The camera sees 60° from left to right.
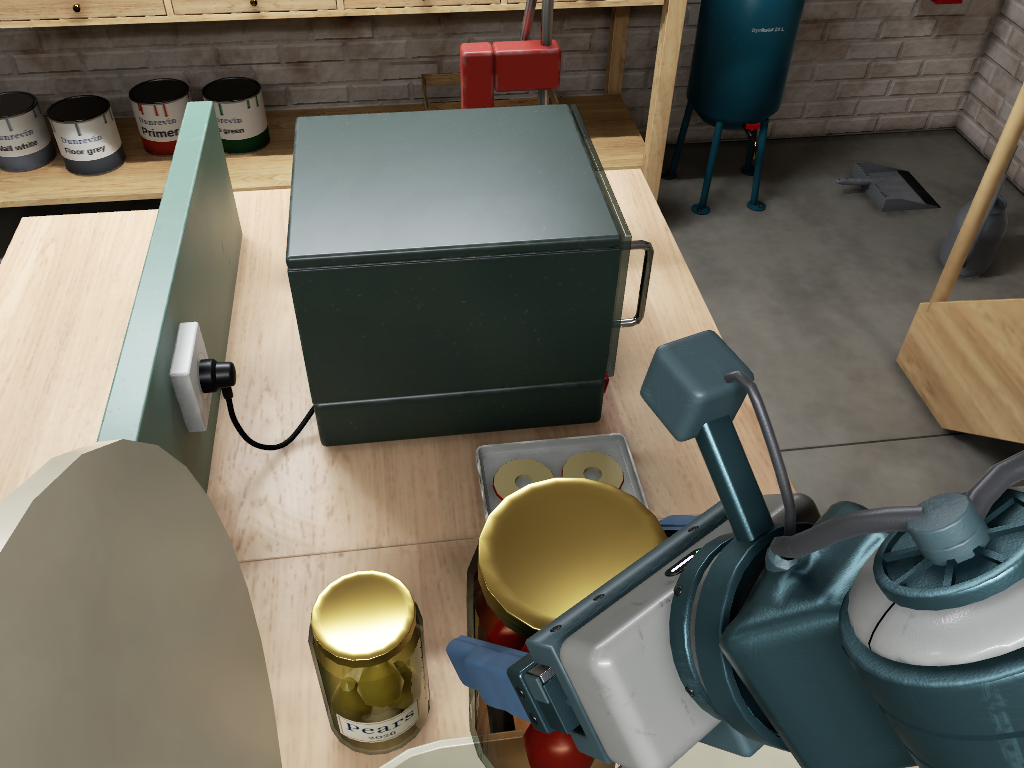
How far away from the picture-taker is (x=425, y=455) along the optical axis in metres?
1.051

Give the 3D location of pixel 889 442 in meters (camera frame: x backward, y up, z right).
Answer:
(-2.210, -0.145, 0.937)

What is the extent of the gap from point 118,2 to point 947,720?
94.90 inches

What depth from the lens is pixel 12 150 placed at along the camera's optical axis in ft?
8.408

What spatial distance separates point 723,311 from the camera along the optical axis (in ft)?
8.460

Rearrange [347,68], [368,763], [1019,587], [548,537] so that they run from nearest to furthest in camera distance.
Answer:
[1019,587], [548,537], [368,763], [347,68]

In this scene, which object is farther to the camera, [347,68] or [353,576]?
[347,68]

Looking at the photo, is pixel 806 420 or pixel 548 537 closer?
pixel 548 537

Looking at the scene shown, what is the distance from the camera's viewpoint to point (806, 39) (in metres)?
3.087

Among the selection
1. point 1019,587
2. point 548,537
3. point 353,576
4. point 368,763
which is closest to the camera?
point 1019,587

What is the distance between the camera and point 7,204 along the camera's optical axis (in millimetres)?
2503

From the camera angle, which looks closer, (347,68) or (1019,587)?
(1019,587)

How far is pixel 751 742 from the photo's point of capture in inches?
12.15

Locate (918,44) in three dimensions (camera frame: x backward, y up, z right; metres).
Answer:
(-3.162, 1.206, 1.444)

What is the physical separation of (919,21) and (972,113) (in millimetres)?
447

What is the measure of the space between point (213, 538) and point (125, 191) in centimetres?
246.5

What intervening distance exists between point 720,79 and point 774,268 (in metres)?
0.595

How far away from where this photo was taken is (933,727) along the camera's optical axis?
195 mm

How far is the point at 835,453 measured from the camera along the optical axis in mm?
2180

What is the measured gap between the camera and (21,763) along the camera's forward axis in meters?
0.194

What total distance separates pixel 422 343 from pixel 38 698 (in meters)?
0.768

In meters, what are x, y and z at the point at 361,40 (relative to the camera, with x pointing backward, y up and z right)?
(-2.877, 1.110, -0.486)

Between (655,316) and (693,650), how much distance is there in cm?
99.7
